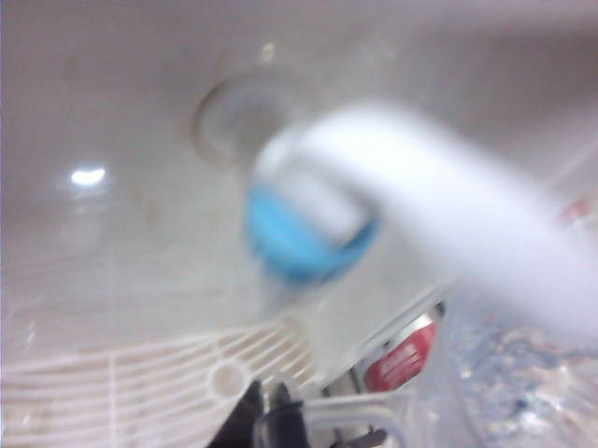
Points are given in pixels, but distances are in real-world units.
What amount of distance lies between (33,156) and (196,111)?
0.042 m

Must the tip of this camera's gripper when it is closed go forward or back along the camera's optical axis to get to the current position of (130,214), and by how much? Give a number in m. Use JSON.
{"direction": "forward", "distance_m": 0.040}

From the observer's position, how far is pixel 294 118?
11.4 centimetres

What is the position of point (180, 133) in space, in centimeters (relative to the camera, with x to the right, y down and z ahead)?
(-3.3, -2.4, 11.0)

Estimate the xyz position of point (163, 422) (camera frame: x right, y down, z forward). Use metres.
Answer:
(-0.076, 0.104, 0.225)

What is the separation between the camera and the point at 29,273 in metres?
0.151

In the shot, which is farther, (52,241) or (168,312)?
(168,312)

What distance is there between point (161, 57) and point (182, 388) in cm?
19.7

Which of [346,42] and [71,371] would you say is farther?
[71,371]

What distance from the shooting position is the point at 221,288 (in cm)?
20.4

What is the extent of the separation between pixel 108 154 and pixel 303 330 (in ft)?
0.609

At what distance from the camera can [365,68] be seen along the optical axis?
107mm

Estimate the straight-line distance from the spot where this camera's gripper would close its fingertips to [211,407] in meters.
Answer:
0.159

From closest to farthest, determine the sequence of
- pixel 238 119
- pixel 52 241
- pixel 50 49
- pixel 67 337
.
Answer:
1. pixel 50 49
2. pixel 238 119
3. pixel 52 241
4. pixel 67 337

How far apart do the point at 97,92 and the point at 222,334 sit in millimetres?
188

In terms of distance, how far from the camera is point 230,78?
99 millimetres

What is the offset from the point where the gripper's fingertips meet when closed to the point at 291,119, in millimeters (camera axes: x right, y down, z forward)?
(5, -66, 20)

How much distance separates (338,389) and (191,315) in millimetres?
102

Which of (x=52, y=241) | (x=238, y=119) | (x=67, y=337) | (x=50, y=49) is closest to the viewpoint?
(x=50, y=49)

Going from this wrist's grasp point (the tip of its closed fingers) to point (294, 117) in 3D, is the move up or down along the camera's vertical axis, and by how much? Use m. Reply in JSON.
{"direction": "up", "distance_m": 0.067}

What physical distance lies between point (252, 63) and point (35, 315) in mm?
152

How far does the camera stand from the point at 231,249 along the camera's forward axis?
0.563 feet

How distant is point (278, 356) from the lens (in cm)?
25.8

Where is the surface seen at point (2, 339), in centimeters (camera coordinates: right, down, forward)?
(-13.8, 5.2, 19.2)

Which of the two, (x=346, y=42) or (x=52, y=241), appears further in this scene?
(x=52, y=241)

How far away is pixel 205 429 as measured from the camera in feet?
0.749

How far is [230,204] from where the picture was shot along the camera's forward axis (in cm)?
14.3
